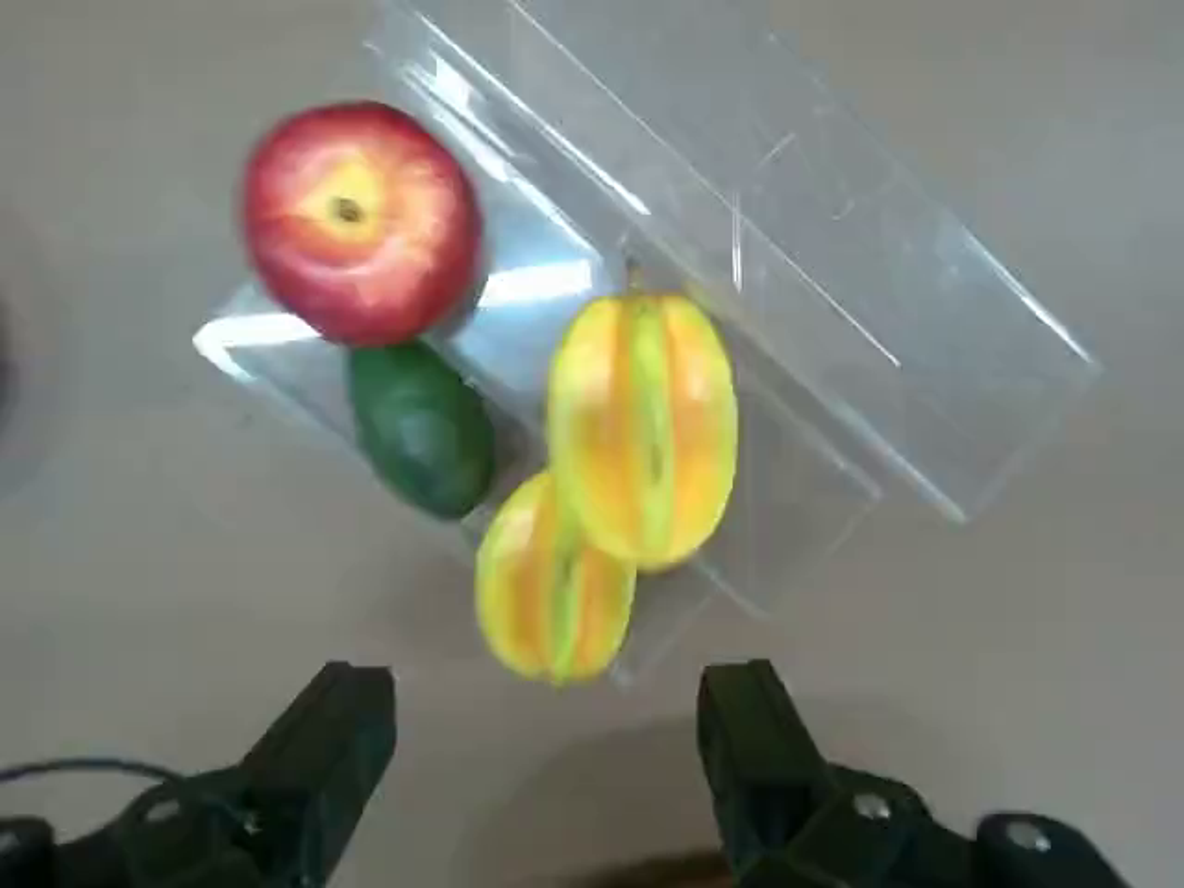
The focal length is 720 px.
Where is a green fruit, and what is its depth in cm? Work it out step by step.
Location: (424, 422)
Endpoints: (348, 355), (485, 492)
Span in pixels = sqrt((485 - 348)^2 + (492 - 355)^2) = 194 px
True span ≈ 8.6 cm
Distance from the camera = focal length * true span / span in pixels = 720 * 8.6 / 194 = 31.9 cm
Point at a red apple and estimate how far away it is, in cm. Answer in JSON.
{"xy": [361, 222], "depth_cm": 22.0}
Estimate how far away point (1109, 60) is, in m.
0.385
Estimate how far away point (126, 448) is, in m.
0.380
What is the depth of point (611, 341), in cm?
25.6
